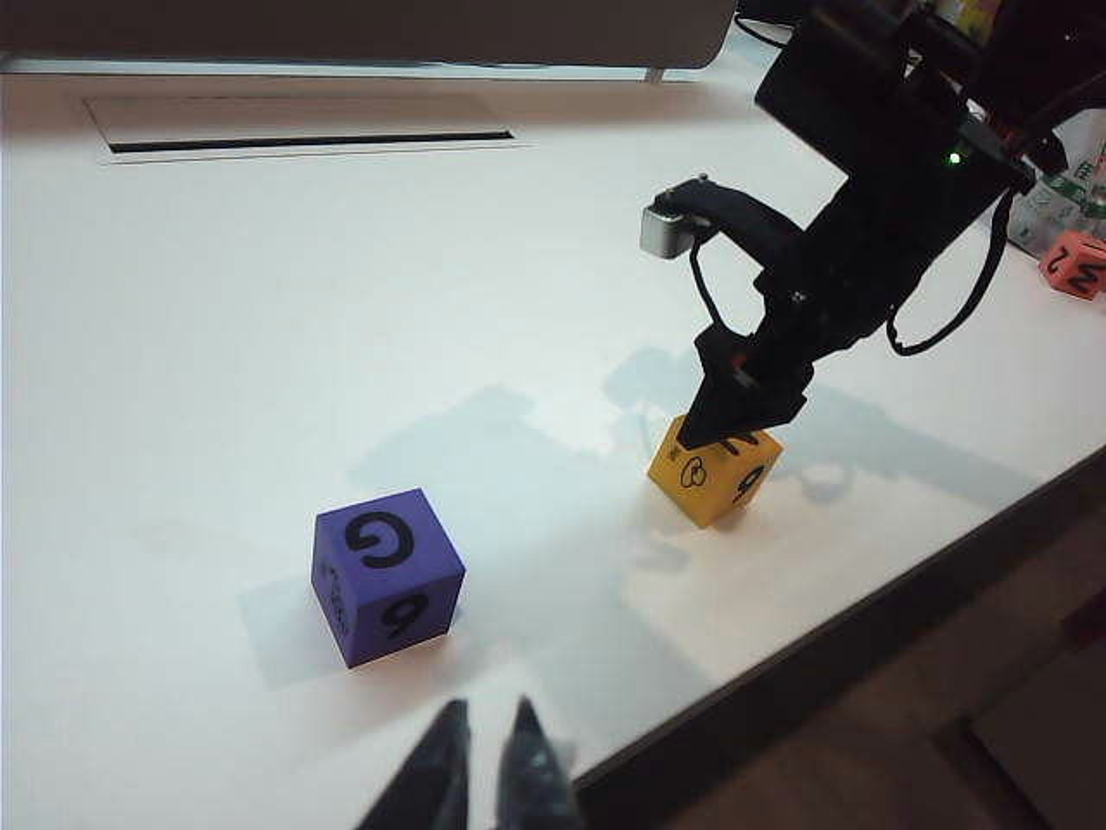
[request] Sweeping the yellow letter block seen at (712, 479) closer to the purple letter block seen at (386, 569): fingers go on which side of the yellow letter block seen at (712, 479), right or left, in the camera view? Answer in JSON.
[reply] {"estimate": "right"}
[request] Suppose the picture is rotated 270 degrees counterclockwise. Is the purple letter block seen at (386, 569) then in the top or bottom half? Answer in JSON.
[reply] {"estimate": "top"}
